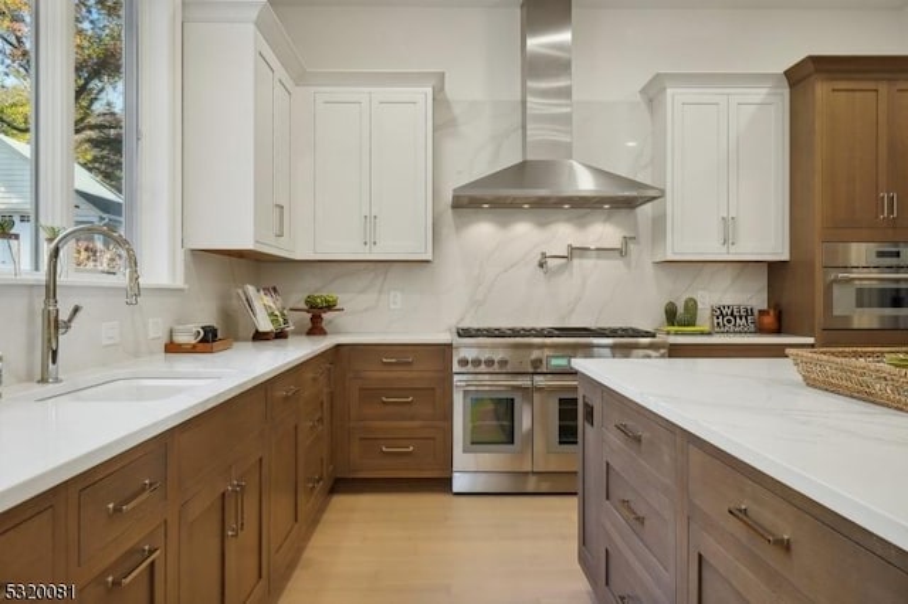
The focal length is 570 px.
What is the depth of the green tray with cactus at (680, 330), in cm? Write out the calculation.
Endpoints: (657, 331), (710, 329)
True span ≈ 34.4 cm
Apparent span = √((710 - 657)² + (331 - 329)²) = 53 px
Depth = focal length · true span / apparent span = 570 · 34.4 / 53 = 370.0 cm
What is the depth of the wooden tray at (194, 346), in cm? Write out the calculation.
Endpoints: (164, 348), (232, 345)
True span ≈ 29.9 cm
Apparent span = √((232 - 164)² + (348 - 345)²) = 68 px
Depth = focal length · true span / apparent span = 570 · 29.9 / 68 = 250.6 cm
